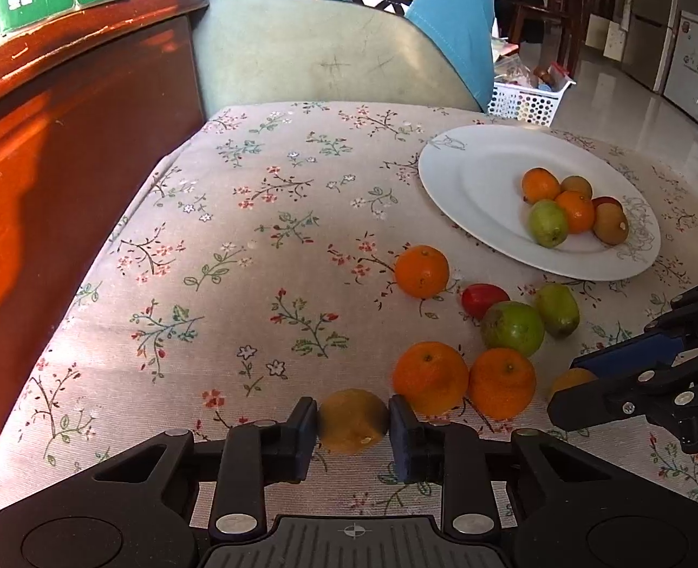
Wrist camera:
[request] depth check: the surface at (239, 102) vs the surface at (142, 175), which is farther
[reply] the surface at (239, 102)
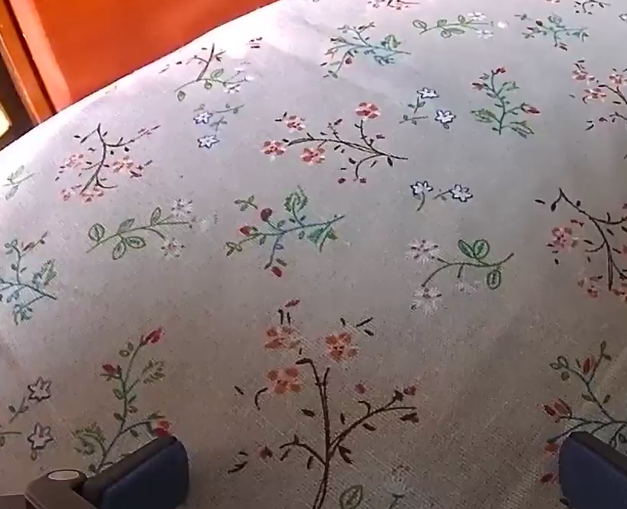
[request] depth check: the surface at (310, 169) vs the surface at (460, 285), which is farther
[reply] the surface at (310, 169)
